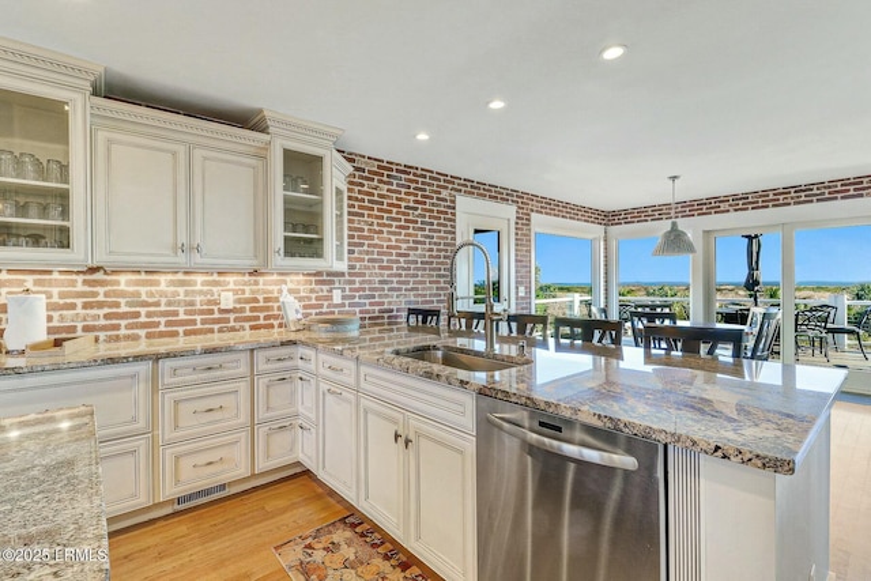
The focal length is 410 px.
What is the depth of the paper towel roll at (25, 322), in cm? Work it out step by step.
Endpoints: (23, 293), (23, 350)
True span ≈ 27.6 cm
Apparent span = 350 − 293 = 57 px
Distance = focal length × true span ÷ apparent span = 410 × 27.6 ÷ 57 = 198.5 cm
